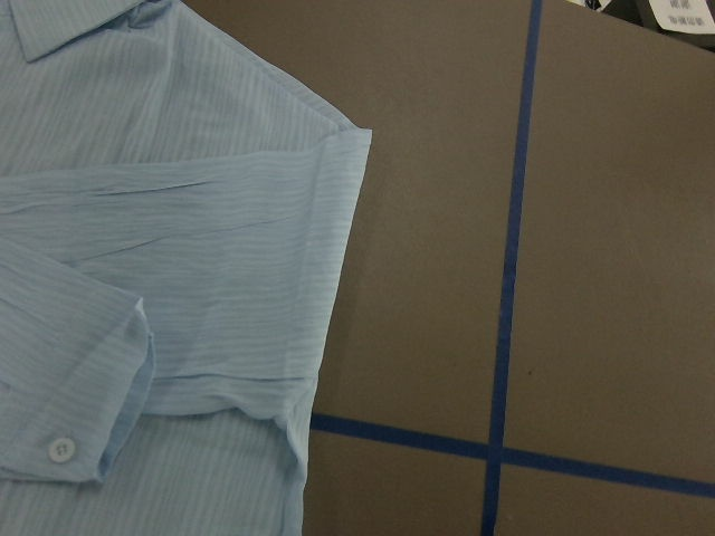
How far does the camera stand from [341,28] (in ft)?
1.312

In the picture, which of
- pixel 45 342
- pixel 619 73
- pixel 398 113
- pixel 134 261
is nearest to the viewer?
pixel 45 342

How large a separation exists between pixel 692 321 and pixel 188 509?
379mm

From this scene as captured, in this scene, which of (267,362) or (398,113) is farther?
(398,113)

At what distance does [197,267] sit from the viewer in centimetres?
32.2

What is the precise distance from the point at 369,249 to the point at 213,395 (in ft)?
0.452

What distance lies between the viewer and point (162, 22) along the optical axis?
14.40 inches

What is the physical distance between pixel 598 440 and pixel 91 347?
1.075 feet

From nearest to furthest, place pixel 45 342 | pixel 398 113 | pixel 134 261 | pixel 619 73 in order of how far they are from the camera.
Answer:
pixel 45 342, pixel 134 261, pixel 398 113, pixel 619 73

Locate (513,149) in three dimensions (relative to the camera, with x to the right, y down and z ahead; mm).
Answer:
(121, -92, 405)

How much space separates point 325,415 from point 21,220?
0.216 meters

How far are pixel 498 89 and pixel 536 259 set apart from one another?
5.67 inches

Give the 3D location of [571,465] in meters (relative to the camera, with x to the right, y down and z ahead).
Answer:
(0.140, 0.131, 0.341)

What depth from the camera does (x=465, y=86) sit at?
41.1 cm

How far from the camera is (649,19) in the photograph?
53.6cm

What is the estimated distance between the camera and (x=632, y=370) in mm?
372

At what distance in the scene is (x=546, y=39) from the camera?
0.446 m

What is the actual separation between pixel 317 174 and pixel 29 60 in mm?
201

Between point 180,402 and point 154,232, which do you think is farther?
point 154,232

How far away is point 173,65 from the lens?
359 mm

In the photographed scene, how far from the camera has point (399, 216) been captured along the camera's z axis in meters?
0.366

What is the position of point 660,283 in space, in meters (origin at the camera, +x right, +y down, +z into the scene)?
(0.234, 0.013, 0.399)

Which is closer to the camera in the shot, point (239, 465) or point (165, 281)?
point (239, 465)
